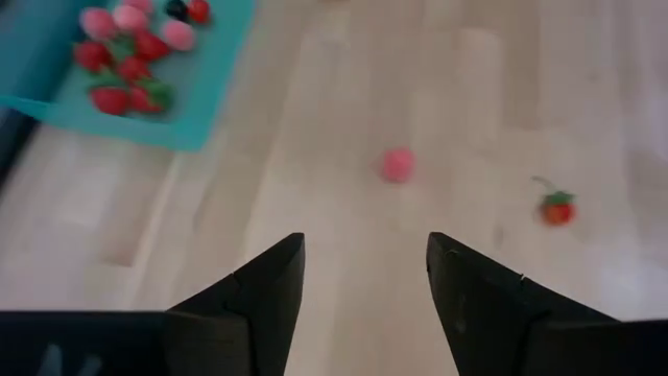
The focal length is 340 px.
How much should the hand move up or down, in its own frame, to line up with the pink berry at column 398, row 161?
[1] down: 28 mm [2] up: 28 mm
1
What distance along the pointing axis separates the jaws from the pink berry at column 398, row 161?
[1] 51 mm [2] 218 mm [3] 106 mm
2
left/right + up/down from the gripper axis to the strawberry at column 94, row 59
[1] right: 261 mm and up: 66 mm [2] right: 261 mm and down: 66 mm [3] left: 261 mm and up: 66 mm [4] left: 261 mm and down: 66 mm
3
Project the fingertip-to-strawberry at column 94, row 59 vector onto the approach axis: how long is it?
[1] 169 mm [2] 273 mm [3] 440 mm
2
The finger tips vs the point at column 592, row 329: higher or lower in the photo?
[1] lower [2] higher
2
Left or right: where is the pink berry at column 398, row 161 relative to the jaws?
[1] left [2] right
2
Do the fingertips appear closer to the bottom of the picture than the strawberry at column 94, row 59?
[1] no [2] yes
2
